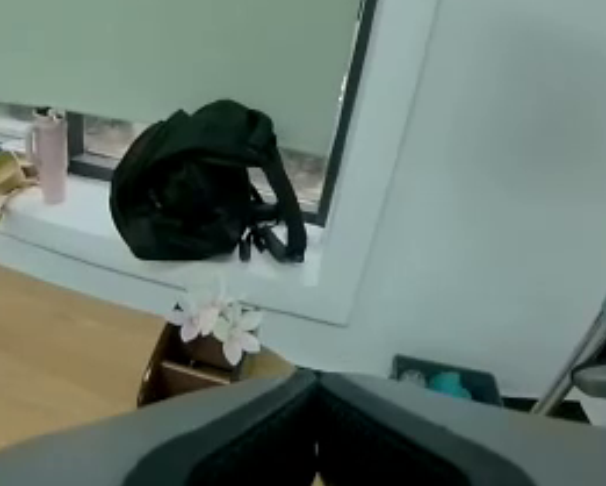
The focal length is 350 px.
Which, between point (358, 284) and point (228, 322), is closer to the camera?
point (228, 322)

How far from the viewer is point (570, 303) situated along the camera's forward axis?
76.9cm

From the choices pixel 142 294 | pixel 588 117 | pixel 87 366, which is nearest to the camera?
pixel 87 366

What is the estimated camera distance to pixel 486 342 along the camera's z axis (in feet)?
2.795

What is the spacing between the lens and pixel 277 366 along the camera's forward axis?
1.686 feet

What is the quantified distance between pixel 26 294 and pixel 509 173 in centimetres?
92.9

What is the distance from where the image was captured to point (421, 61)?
561 millimetres

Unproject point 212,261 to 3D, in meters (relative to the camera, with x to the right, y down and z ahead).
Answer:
(-0.217, 0.046, 0.832)

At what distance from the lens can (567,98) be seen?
554 mm

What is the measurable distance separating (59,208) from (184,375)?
787 mm

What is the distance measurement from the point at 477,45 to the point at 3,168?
1.313 meters

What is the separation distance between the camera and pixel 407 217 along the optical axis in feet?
2.350

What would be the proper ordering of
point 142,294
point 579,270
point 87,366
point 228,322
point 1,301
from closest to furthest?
point 228,322 → point 87,366 → point 1,301 → point 579,270 → point 142,294

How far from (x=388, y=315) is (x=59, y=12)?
4.019ft

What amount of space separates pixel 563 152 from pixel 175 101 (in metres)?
0.933

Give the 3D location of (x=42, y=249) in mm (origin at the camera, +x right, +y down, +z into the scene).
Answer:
(-752, 34, 888)

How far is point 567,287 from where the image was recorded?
74.9cm

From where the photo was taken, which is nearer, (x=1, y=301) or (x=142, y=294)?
(x=1, y=301)

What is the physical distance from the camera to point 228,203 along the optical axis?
754mm

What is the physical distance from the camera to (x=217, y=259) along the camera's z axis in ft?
2.739

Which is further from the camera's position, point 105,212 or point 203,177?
point 105,212

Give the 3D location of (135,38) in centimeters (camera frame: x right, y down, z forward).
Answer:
(-44.5, -53.0, 78.0)

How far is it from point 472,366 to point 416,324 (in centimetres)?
23.3
